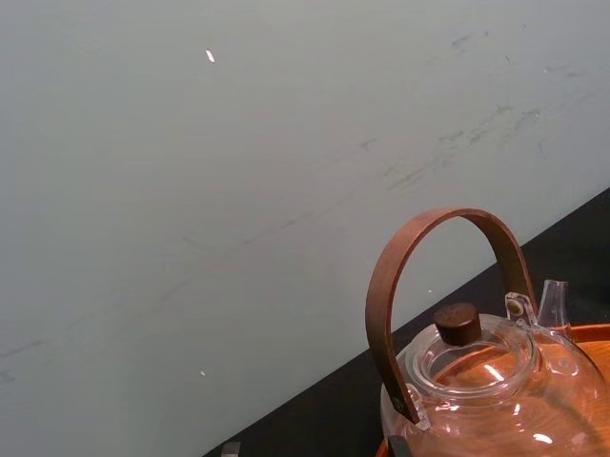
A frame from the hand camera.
### Is the teapot at pixel x=477, y=366 more than 0.41 m from where the picture was taken?
no

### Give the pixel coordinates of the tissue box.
I don't see any tissue box in this image.

### Depth reading at the point at x=438, y=73, in m? Tell me briefly.
I'd say 0.436 m.

### How far does the point at x=132, y=386 lie from the point of view of this shot, in m? Tell me briefly.
The depth is 0.368 m.

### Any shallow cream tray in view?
no

